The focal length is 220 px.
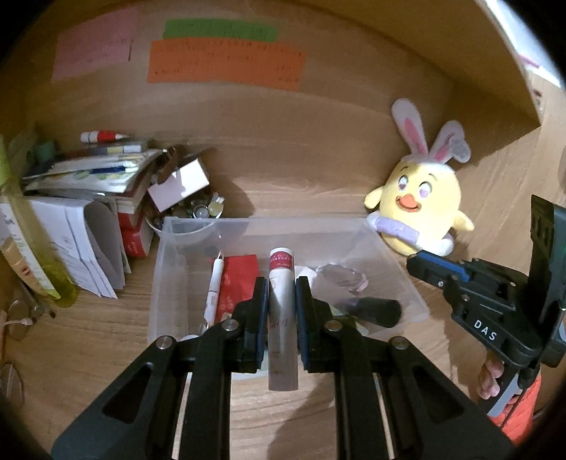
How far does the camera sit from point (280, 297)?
0.111 metres

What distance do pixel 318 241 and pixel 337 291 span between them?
72 mm

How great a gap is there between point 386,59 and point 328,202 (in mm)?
287

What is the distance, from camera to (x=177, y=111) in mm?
234

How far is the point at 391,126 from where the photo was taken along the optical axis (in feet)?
1.060

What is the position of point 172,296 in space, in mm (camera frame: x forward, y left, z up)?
(186, 108, -67)

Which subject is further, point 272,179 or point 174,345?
point 272,179

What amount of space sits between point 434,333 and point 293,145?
359 mm

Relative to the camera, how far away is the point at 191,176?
231mm

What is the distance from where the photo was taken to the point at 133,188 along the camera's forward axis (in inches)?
7.72

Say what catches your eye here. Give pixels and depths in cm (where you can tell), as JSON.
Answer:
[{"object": "small box", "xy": [179, 185], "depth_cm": 23.0}, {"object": "white pen", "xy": [214, 287], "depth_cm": 21.1}, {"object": "red cap", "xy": [282, 260], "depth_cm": 12.9}, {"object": "red packet", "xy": [237, 283], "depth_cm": 22.9}, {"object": "clear plastic bin", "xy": [247, 223]}, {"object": "dark bottle", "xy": [374, 311], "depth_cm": 16.7}]

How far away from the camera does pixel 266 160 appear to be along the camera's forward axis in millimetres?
319

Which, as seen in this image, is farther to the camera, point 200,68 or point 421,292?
point 421,292

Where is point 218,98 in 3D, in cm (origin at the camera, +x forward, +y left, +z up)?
(24.0, 8.5, 17.0)

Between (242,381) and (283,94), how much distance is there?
346 mm

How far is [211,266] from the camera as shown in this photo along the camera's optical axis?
0.253 m

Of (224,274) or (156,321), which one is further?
(224,274)

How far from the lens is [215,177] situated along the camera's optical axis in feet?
1.031
